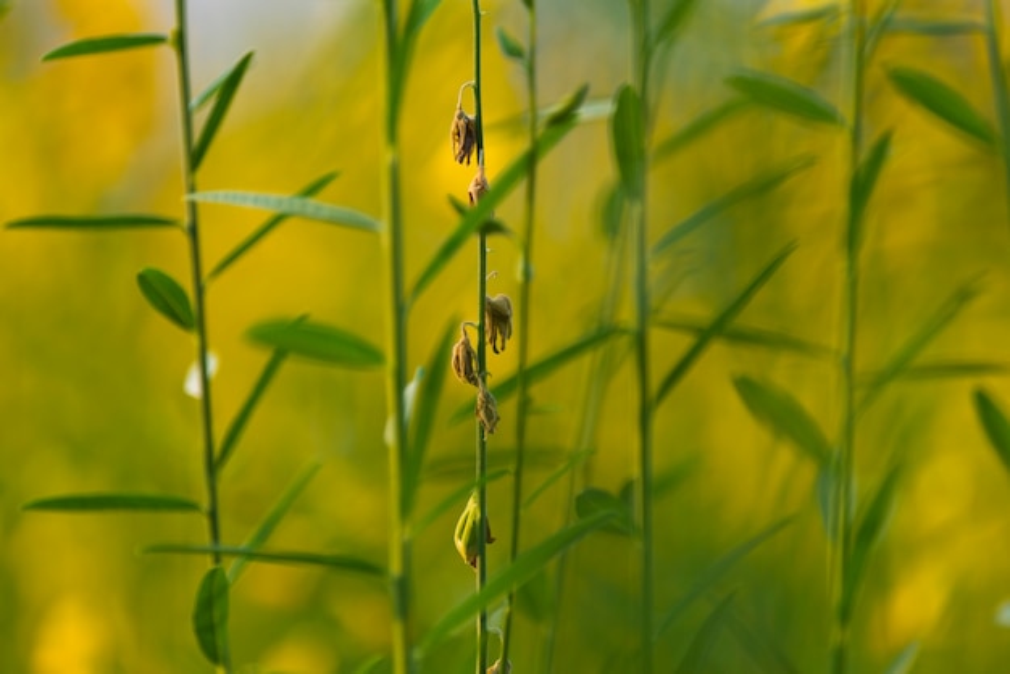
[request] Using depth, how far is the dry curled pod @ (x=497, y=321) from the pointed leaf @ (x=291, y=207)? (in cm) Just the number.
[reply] 10.0
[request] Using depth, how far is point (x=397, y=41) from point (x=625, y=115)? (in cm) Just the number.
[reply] 18.3
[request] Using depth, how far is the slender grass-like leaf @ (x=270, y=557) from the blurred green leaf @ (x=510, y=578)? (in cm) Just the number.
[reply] 8.1
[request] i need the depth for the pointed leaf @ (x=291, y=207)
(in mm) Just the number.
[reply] 666
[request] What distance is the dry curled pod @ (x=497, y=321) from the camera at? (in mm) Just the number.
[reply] 729
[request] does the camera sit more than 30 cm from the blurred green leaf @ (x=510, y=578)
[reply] Yes
